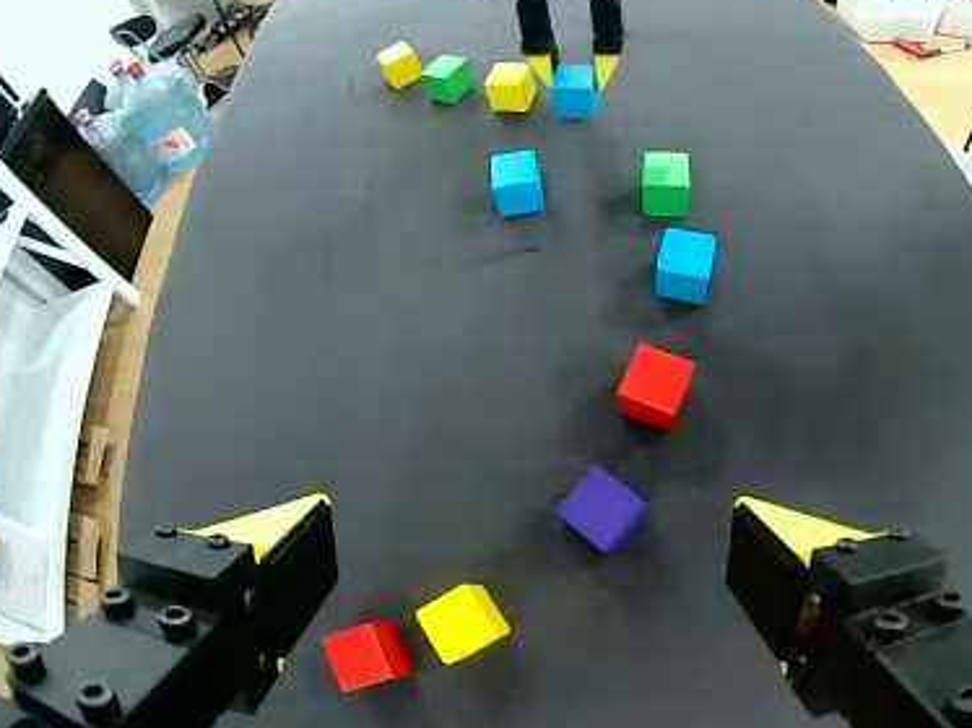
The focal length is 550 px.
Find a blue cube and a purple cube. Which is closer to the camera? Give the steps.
Blue cube: at (687, 256), depth ≈ 29.7 cm
Purple cube: at (599, 508), depth ≈ 23.6 cm
Depths: 23.6 < 29.7
Closer to the camera: purple cube
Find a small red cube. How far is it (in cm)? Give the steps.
Location: (656, 378)
Edges: (642, 422), (667, 351)
Size in pixels = sqrt((667 - 642)^2 + (422 - 351)^2) = 75 px
Real size ≈ 3.8 cm
Depth = focal length * real size / size in pixels = 550 * 3.8 / 75 = 27.9 cm
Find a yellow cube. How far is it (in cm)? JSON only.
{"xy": [461, 620], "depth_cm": 21.9}
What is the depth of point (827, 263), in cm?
30.9
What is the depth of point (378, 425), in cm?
30.9
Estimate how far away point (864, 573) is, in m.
0.06
